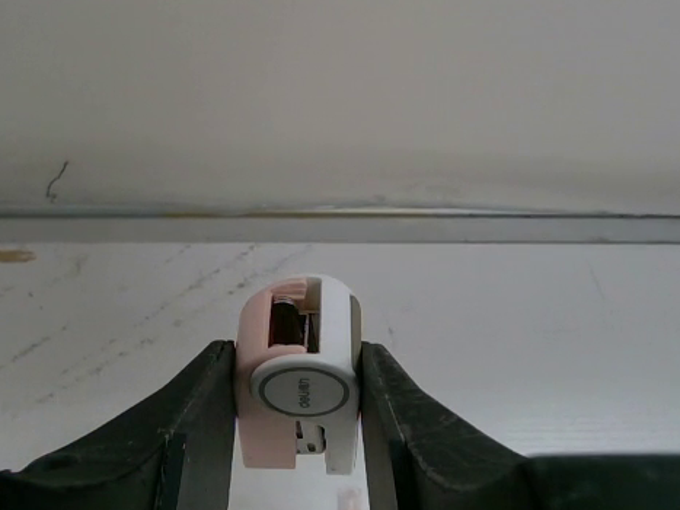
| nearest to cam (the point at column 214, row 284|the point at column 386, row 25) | The point at column 386, row 25 |
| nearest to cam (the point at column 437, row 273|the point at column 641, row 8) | The point at column 641, row 8 |
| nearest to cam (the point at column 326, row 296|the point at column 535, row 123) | The point at column 326, row 296 |
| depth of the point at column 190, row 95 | 30.1 cm |
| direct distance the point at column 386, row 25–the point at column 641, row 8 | 11.4 cm |
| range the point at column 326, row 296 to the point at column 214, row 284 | 22.9 cm |
